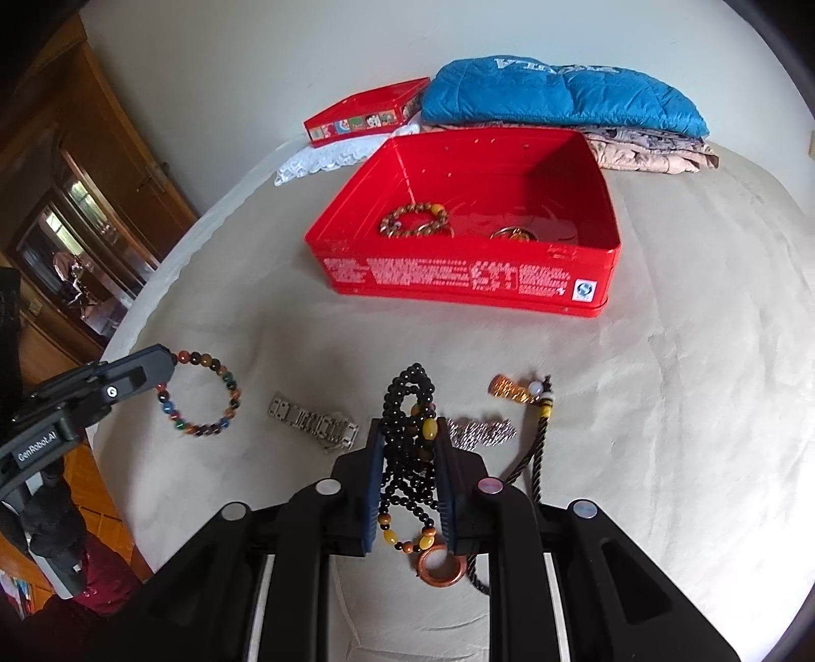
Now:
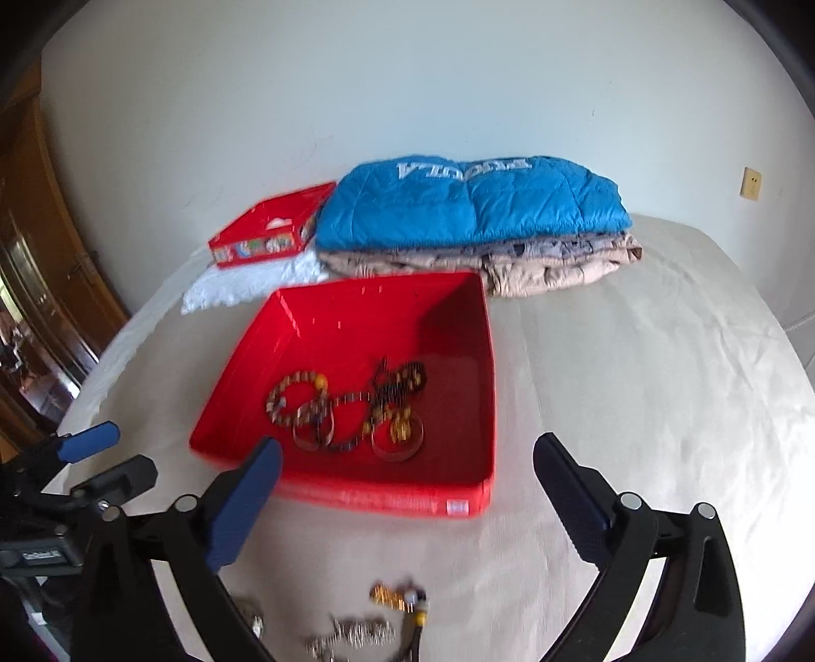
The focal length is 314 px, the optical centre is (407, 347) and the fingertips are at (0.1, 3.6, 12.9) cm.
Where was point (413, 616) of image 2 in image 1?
[537, 407]
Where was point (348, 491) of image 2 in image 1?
[479, 263]
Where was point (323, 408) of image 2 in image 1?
[444, 224]
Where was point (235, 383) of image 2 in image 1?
[353, 201]
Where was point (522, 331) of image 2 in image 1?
[619, 191]
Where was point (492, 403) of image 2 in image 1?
[610, 204]
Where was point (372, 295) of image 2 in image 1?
[484, 145]
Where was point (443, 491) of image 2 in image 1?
[577, 255]
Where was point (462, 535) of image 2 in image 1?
[582, 333]
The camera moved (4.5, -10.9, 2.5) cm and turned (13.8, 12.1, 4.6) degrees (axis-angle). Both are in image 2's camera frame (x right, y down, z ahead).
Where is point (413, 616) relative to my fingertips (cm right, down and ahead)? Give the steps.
In image 1: (537, 407)
Lens distortion: too large to triangulate
Depth ≈ 16.1 cm
Right of the camera ≈ 0.4 cm
Down from the camera ≈ 19.1 cm
From the fingertips = (right, down, depth) − fingertips = (0.4, 19.1, 16.1) − (0.1, 3.6, 12.9) = (0.3, 15.5, 3.2) cm
Between the fingers? no
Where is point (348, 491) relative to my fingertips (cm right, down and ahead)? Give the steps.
In image 1: (479, 263)
Lens distortion: too large to triangulate
Depth ≈ 19.2 cm
Right of the camera ≈ -3.9 cm
Down from the camera ≈ 9.7 cm
From the fingertips = (right, down, depth) − fingertips = (-3.9, 9.7, 19.2) − (0.1, 3.6, 12.9) = (-4.0, 6.1, 6.3) cm
Between the fingers? no
